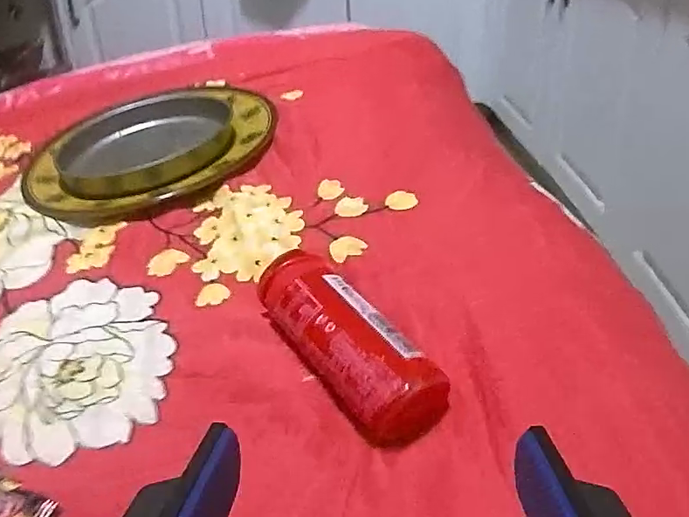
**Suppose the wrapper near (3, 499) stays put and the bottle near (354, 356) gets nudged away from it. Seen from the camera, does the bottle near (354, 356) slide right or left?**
right

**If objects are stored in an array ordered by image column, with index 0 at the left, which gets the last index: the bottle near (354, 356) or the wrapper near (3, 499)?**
the bottle

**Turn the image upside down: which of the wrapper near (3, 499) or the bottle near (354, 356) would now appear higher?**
the wrapper

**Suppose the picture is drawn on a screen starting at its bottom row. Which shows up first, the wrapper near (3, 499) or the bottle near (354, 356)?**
the wrapper

